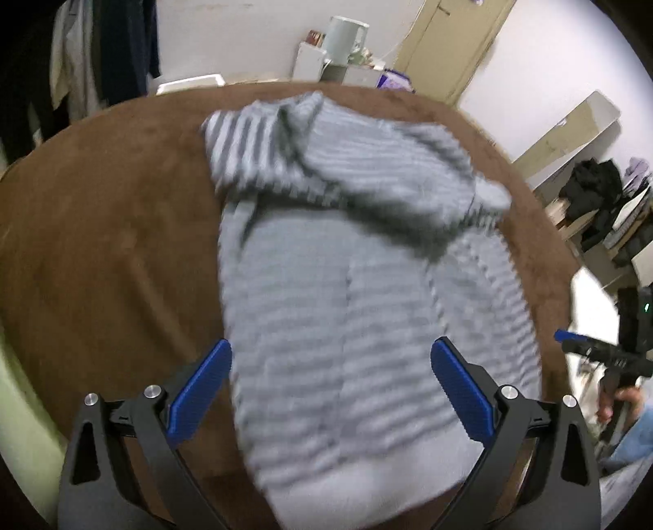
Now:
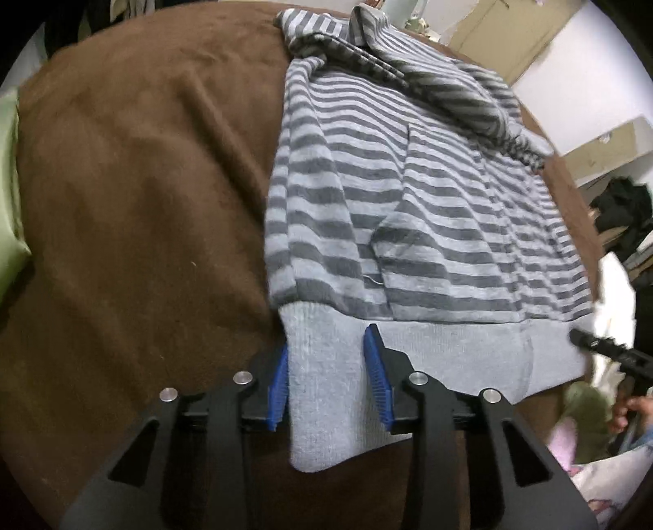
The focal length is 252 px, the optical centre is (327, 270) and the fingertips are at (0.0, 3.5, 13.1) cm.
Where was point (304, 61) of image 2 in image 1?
[235, 213]
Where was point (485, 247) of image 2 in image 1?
[424, 386]
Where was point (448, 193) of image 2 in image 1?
[387, 349]
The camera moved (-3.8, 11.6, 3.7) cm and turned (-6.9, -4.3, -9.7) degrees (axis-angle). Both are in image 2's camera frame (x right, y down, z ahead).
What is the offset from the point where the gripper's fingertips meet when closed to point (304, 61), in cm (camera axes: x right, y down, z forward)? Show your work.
Same point in image 1: (235, 213)
Lens distortion: too large to triangulate
Depth by eye ~ 18.8 cm
Right of the camera ~ -2.3 cm
Down from the camera ~ -21.1 cm
From the fingertips = (right, down, depth) - fingertips = (-2.3, -21.1, 18.8) - (0.0, 3.5, 13.1) = (-2.3, -24.6, 5.7) cm
Between the fingers? no
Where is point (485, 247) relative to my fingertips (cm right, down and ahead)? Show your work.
Same point in image 1: (424, 386)
Lens distortion: too large to triangulate
Depth by eye ~ 17.0 cm
Right of the camera ~ 12.4 cm
Down from the camera ~ -1.8 cm
From the fingertips = (right, down, depth) - fingertips = (12.4, -1.8, 17.0) - (0.0, 3.5, 13.1) = (12.4, -5.3, 3.9) cm
Between the fingers? no
